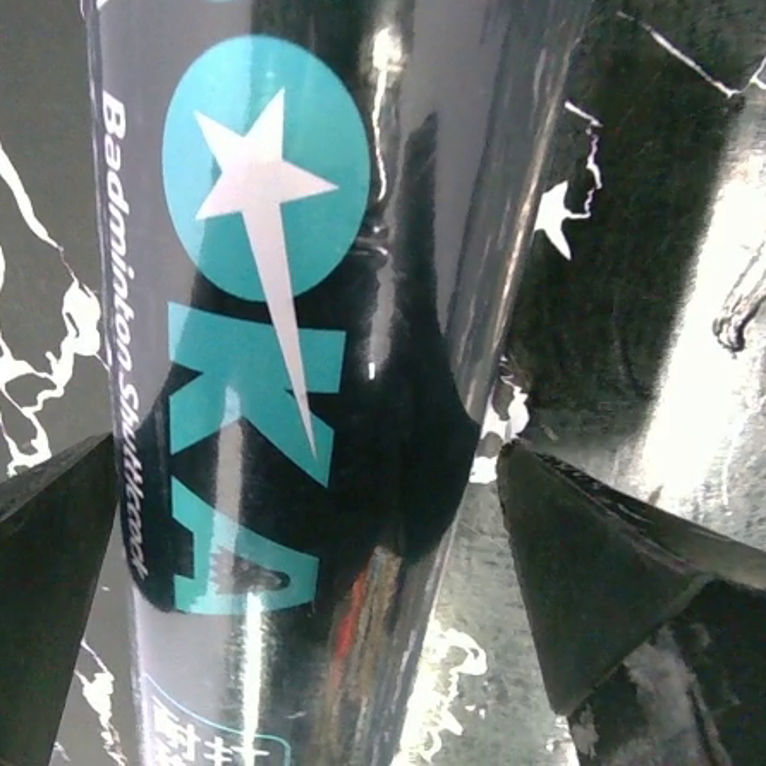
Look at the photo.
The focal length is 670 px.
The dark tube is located 9 cm from the end effector's fingertips.
